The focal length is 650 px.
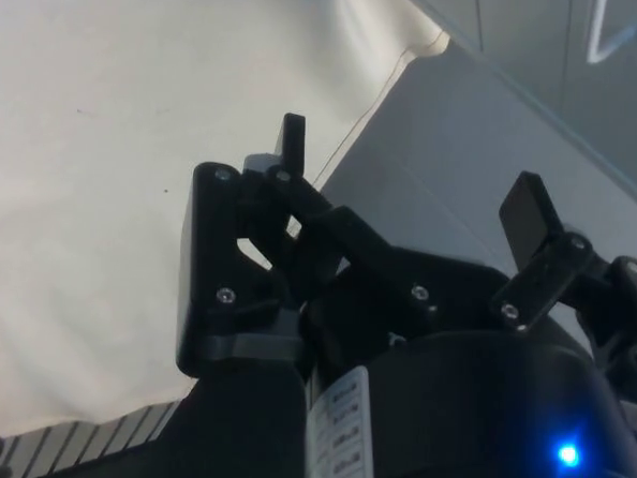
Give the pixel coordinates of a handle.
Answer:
(598, 30)

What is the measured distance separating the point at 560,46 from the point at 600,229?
3.097 feet

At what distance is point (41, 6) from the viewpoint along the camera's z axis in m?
0.441

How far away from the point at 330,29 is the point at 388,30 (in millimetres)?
81

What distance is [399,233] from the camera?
58.00 inches

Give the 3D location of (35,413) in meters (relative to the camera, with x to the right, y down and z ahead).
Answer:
(-0.343, 0.212, 0.796)

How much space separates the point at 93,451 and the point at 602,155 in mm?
848

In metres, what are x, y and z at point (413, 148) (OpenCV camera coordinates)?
(0.211, -0.202, 1.454)

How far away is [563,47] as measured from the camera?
1.185 feet

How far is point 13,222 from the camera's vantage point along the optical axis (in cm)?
56.4

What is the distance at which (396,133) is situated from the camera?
148.0cm

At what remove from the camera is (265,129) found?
663 mm

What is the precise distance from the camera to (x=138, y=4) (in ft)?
1.577

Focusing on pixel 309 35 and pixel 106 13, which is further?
pixel 309 35

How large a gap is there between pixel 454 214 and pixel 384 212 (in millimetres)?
174

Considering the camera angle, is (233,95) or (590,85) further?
(233,95)

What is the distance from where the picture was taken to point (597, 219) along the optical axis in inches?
48.11

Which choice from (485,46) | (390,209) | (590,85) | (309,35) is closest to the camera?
(590,85)
